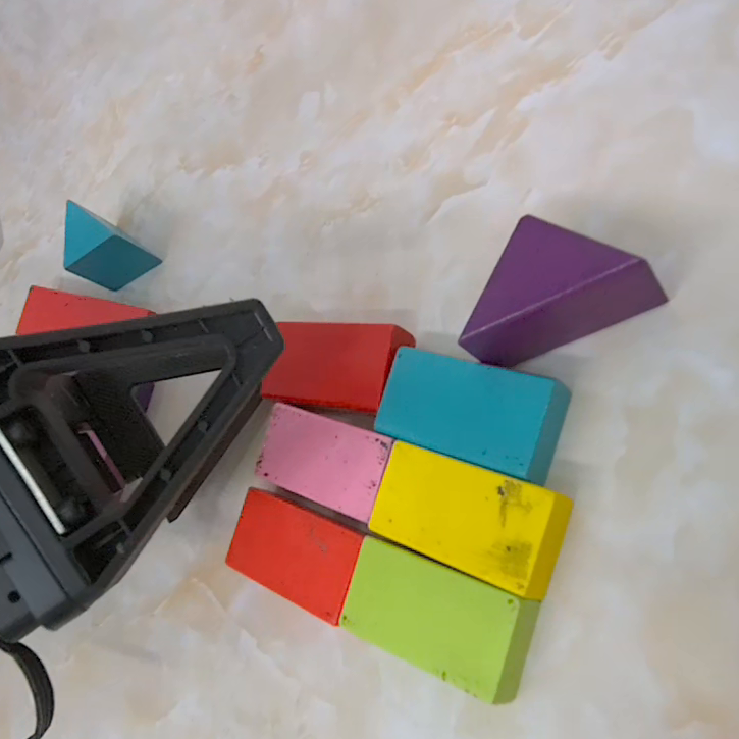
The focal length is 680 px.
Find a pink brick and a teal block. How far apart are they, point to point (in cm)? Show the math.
Pink brick: at (325, 461), depth: about 24.8 cm
Teal block: at (481, 414), depth: about 22.0 cm
Offset in the image plane: about 5.5 cm
Depth offset = 24.8 - 22.0 = 2.8 cm
Straight-line distance = sqrt(offset in the image plane^2 + depth offset^2) = sqrt(5.5^2 + 2.8^2) = 6.2 cm
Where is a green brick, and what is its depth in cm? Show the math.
Pixel: (420, 610)
Edges: (351, 587), (524, 657)
Size in the image = sqrt((524 - 351)^2 + (657 - 587)^2) = 187 px
Actual size: about 6.1 cm
Distance from the camera = focal length * actual size / size in the image = 680 * 6.1 / 187 = 22.2 cm
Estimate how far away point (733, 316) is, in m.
0.196
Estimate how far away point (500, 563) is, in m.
0.203
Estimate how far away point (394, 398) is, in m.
0.236
